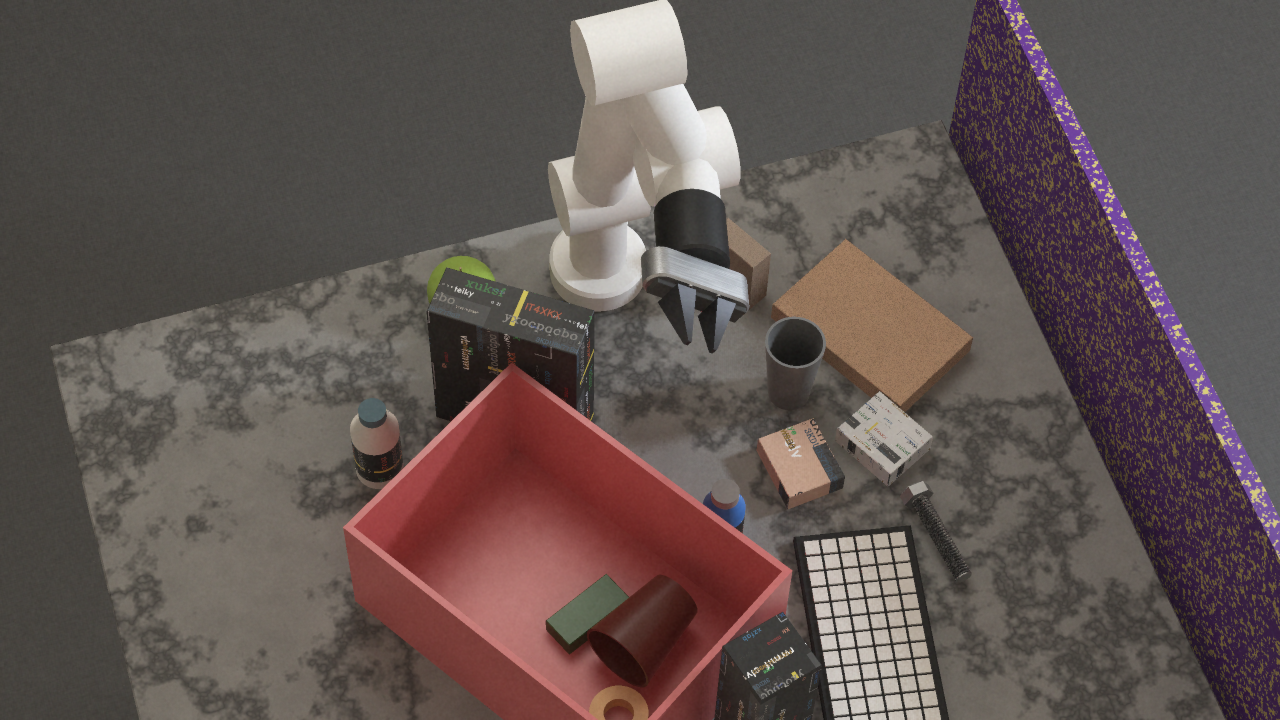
measured depth of the block near (x=584, y=613): 276 centimeters
lens-to-cup near (x=643, y=630) distance: 269 centimeters
distance to the surface at (x=51, y=307) minus distance to the surface at (x=683, y=656): 107 centimeters
